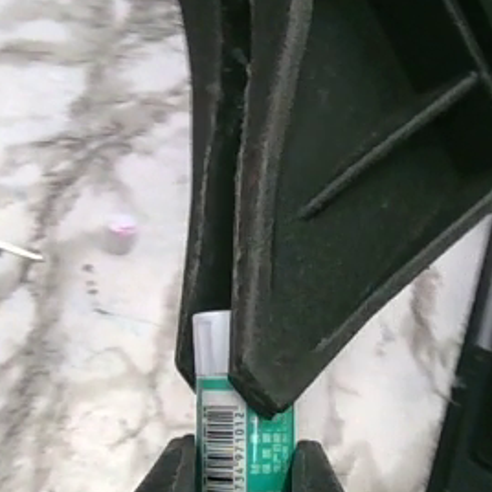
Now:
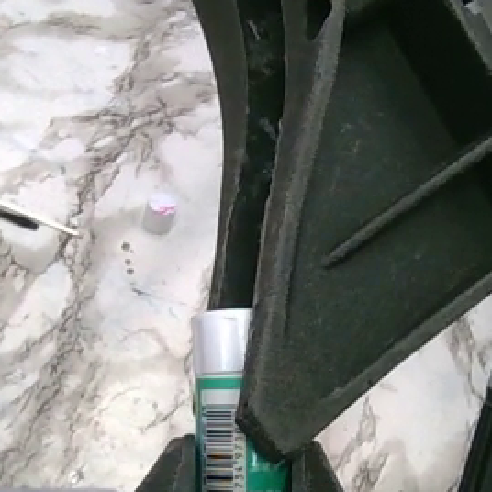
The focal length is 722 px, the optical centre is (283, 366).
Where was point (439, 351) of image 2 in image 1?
[401, 354]
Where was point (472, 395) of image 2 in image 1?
[435, 395]
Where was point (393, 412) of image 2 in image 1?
[359, 415]
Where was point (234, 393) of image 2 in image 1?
moved
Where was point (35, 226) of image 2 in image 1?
out of view
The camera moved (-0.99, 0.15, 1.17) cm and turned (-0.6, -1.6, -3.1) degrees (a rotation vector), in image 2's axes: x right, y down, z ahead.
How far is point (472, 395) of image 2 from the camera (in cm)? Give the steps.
Match in image 1: (435, 395)
Lens distortion: small
Corrected for the turn = (435, 395) rotated by (0.6, 1.6, 3.1) degrees = (455, 396)
Disparity in x = 455 - 472 = -17 px
Pixels from centre = 455 - 283 = 172 px
Depth = (focal length * move right - pixels from centre * move ahead) / disparity = (722 * (-0.99) - 172 * 1.17) / (-17) = (-714.78 - 201.24) / (-17) = -916.02 / (-17) = 53.9 cm
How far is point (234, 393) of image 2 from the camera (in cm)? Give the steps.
Match in image 1: it moved, so can't triangulate
Depth by eye: about 13.4 cm
